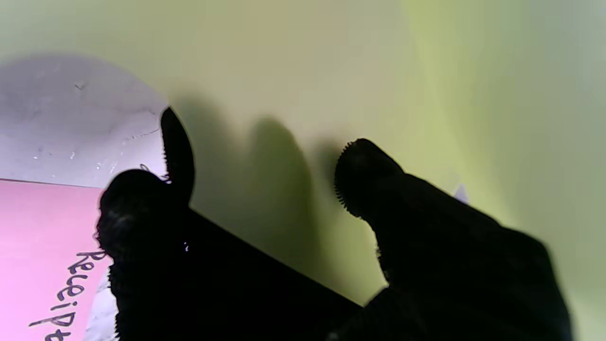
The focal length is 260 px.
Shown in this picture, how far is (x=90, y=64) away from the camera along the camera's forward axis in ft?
0.359

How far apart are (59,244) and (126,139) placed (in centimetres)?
6.6

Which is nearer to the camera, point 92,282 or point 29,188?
point 29,188

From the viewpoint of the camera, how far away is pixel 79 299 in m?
0.163

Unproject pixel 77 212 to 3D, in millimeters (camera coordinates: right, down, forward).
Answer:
(-116, 21, 136)

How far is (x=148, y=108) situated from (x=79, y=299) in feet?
0.431

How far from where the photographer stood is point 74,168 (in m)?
0.124

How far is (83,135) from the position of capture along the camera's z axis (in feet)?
0.397

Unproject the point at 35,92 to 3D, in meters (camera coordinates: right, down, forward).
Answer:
(-0.102, -0.032, 0.099)

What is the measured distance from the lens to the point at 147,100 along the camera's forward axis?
0.453 ft

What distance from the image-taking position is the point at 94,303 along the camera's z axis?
0.175 m

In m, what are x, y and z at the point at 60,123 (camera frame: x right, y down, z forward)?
(-0.103, -0.022, 0.111)

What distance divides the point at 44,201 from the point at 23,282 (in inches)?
1.89

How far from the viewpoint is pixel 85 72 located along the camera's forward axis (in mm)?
110

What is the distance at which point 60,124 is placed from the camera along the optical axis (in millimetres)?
111

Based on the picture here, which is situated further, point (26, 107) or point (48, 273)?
point (48, 273)

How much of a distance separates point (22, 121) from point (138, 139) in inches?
1.95

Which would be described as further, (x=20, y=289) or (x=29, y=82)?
(x=20, y=289)

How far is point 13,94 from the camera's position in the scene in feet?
0.309

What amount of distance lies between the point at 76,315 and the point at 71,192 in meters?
0.098

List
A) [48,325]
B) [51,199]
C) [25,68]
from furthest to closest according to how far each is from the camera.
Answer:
[48,325]
[51,199]
[25,68]

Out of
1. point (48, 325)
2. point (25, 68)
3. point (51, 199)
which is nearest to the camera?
point (25, 68)
